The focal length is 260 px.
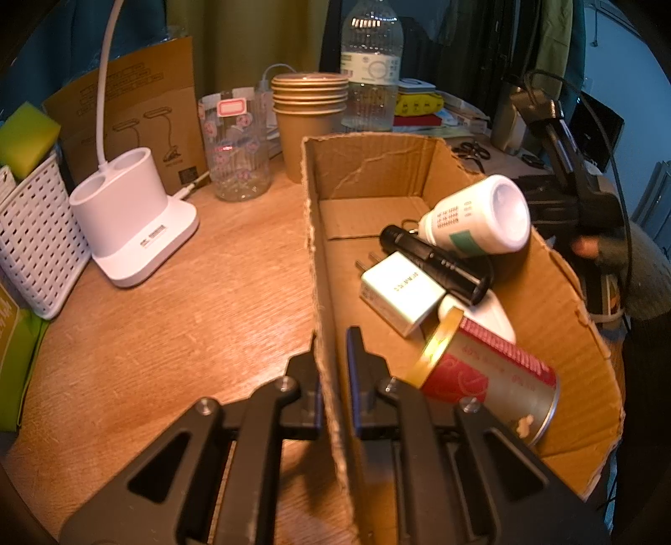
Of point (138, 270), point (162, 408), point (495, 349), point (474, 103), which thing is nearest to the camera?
point (495, 349)

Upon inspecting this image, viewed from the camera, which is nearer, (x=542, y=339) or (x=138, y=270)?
(x=542, y=339)

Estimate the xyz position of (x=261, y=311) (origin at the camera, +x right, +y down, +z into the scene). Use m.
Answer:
(-0.045, 0.025, 0.159)

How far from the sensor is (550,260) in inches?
4.16

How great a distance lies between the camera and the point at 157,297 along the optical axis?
158mm

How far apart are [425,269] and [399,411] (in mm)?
104

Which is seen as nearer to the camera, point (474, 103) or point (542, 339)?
point (542, 339)

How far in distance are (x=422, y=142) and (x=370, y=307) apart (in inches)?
6.15

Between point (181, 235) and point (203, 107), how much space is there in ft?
0.394

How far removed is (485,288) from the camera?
5.11 inches

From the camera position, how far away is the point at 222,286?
170mm

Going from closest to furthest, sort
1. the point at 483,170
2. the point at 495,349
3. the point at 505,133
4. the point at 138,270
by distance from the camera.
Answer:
the point at 495,349, the point at 138,270, the point at 483,170, the point at 505,133

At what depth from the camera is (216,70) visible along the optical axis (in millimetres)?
253

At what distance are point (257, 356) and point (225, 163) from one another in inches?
6.63

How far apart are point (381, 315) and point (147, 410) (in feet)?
0.518

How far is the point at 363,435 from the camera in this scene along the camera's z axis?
6.7 centimetres

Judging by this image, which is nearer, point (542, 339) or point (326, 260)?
point (542, 339)

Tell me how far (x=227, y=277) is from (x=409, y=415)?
0.153 meters

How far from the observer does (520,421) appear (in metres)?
0.066

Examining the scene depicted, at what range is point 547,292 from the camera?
0.108 metres

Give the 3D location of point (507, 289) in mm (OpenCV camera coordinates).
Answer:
(114, 12, 141)

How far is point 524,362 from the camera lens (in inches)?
3.13

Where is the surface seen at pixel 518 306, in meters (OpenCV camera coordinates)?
(0.116, 0.022, 0.130)
